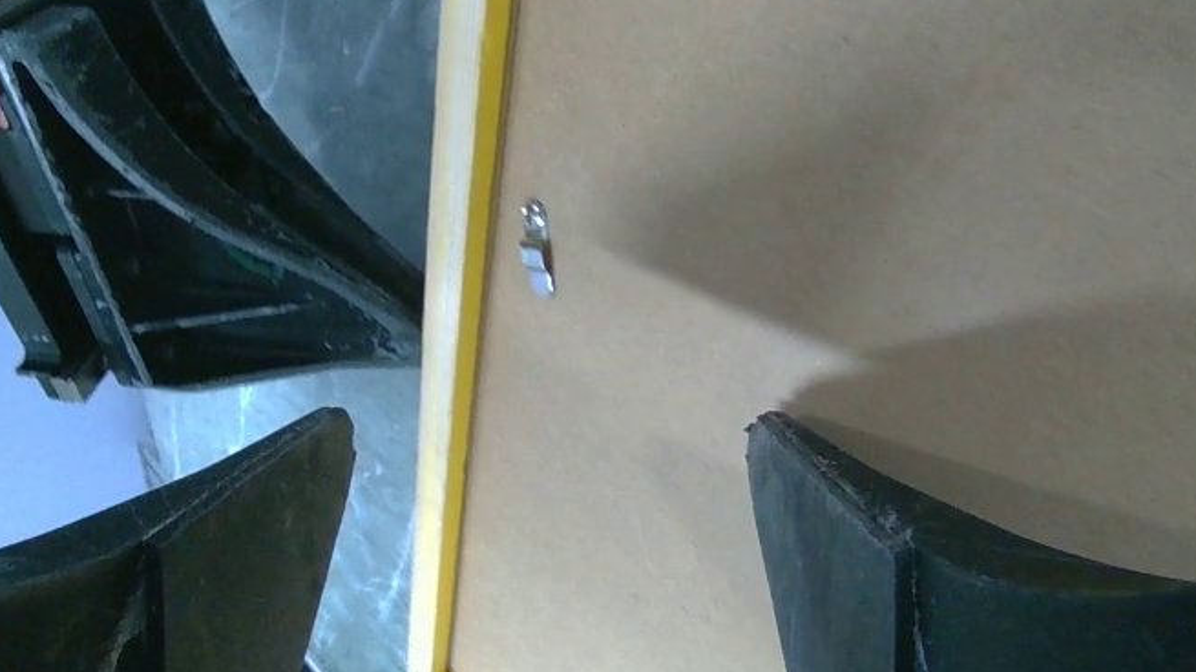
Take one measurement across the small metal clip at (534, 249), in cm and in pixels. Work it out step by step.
True size ≈ 2.3 cm
Endpoints: (529, 199), (540, 295)
Size in pixels = √((540 - 529)² + (295 - 199)²) = 97 px
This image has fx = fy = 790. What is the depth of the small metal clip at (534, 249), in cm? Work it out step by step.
Distance from the camera = focal length · true size / size in pixels = 790 · 2.3 / 97 = 18.7 cm
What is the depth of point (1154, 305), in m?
0.105
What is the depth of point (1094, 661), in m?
0.050
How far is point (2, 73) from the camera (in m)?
0.162
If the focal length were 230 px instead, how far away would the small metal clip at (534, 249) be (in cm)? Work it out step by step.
Distance from the camera = focal length · true size / size in pixels = 230 · 2.3 / 97 = 5.5 cm
